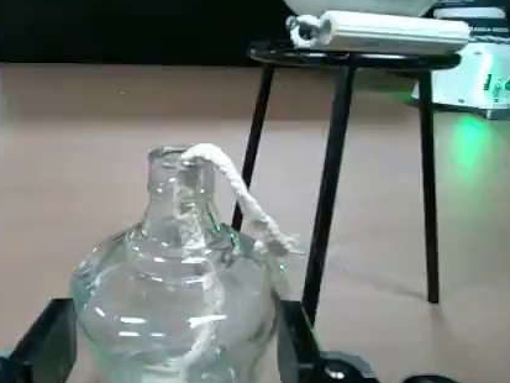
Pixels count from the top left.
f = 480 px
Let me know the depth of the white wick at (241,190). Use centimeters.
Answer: That's 16 centimeters.
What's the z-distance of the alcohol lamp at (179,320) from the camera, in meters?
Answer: Roughly 0.14 meters.
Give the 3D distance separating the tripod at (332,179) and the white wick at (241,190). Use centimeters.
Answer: About 4 centimeters apart.
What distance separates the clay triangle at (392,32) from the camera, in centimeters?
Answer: Its depth is about 15 centimeters.
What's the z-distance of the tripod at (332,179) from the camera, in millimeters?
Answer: Approximately 177 millimeters.
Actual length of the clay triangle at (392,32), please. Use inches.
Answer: Approximately 2 inches.
